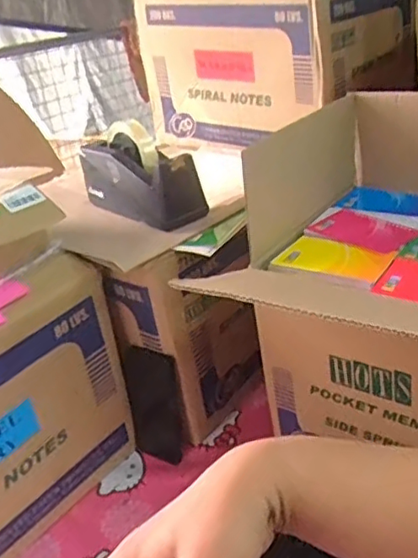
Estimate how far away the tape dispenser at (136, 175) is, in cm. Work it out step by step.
Edge pixels: (84, 144), (201, 218)
Actual size ≈ 19.5 cm
Apparent size = √((201 - 84)² + (218 - 144)²) = 138 px
Focal length ≈ 600 px
Distance = focal length · actual size / apparent size = 600 · 19.5 / 138 = 84.8 cm
